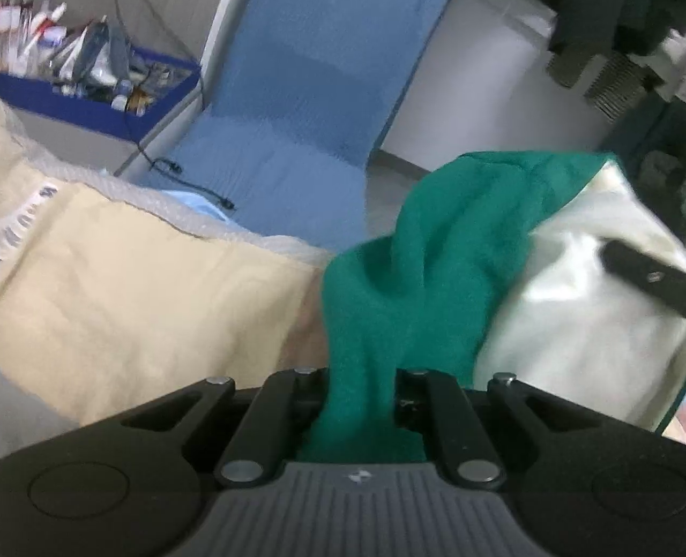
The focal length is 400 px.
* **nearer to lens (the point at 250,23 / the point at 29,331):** The point at 29,331
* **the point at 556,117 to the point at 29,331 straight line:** 1.9 metres
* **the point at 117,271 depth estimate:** 0.2 metres
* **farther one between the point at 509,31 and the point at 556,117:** The point at 556,117
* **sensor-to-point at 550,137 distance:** 1.6 metres
